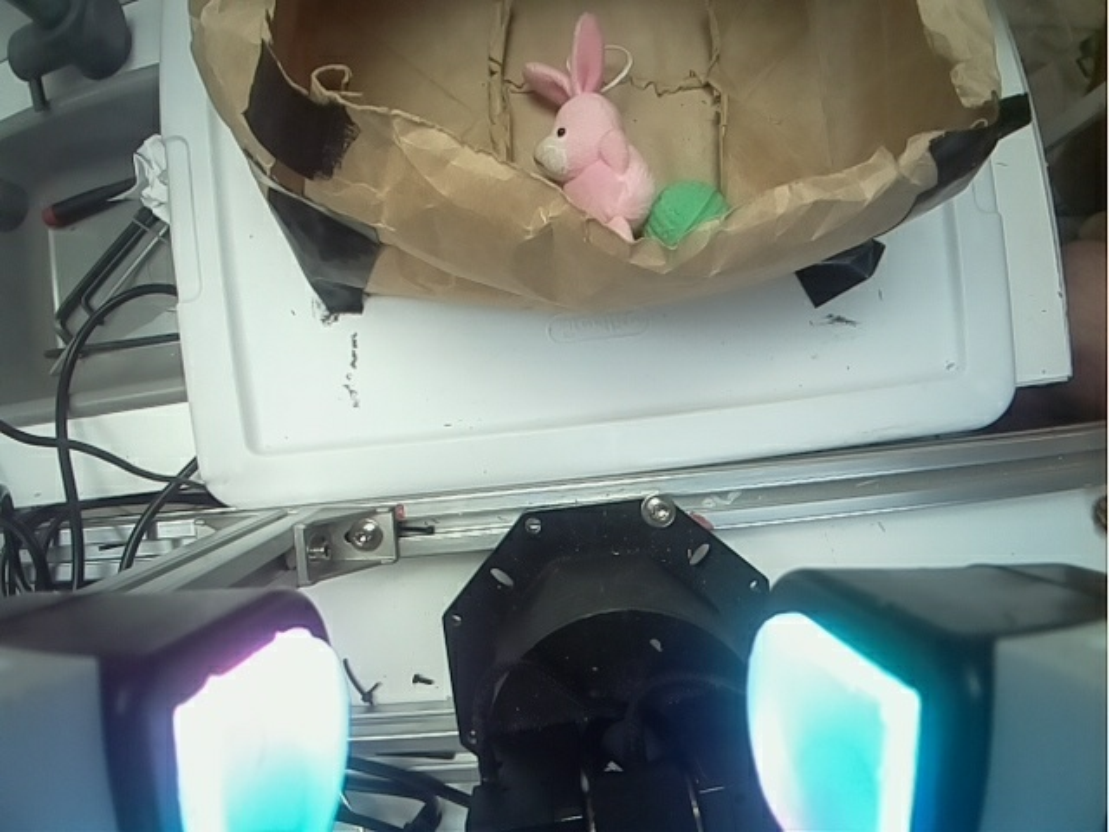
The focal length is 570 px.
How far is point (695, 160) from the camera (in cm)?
26.8
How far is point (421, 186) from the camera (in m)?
0.157
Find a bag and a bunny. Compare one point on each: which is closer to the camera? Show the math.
Bag: at (387, 122), depth ≈ 15.0 cm
Bunny: at (586, 155), depth ≈ 23.9 cm
Depths: 15.0 < 23.9
Answer: bag
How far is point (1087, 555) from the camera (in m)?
0.268
